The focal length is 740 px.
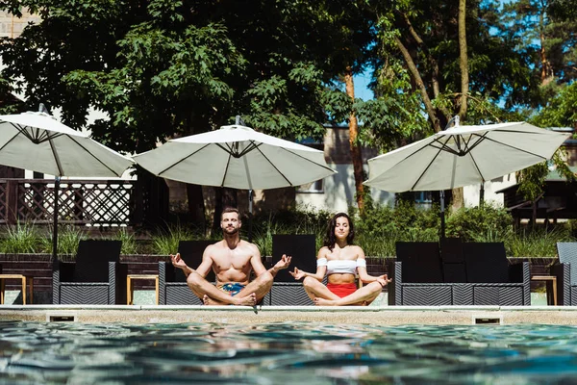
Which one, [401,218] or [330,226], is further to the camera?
[401,218]

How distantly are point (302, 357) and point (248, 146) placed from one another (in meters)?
5.89

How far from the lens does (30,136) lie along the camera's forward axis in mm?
10469

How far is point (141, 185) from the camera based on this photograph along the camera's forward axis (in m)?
16.5

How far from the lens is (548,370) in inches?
188

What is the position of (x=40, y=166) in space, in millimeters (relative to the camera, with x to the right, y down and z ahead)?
(-3636, -388, 10805)

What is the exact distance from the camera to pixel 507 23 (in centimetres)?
4438

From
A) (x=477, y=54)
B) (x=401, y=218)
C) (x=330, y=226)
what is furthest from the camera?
(x=477, y=54)

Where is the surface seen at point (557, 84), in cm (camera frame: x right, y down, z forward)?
(1761, -709, 4822)

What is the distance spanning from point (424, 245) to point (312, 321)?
3808 millimetres

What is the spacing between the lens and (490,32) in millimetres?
38656

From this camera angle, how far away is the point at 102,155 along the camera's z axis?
10531 millimetres

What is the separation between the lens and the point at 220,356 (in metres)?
5.24

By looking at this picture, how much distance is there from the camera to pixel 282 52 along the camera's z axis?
16.3 m

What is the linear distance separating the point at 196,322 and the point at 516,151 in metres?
5.89

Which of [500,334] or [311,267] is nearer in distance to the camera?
[500,334]

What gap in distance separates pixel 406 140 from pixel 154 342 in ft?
83.2

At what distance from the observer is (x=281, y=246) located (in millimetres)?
10500

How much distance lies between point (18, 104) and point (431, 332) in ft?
44.3

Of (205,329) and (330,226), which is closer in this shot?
(205,329)

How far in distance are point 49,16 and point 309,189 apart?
53.3ft

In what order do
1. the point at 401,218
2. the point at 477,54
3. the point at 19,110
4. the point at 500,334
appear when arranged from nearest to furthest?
the point at 500,334
the point at 19,110
the point at 401,218
the point at 477,54

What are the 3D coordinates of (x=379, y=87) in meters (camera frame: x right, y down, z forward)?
(2.56, -2.97, 20.75)
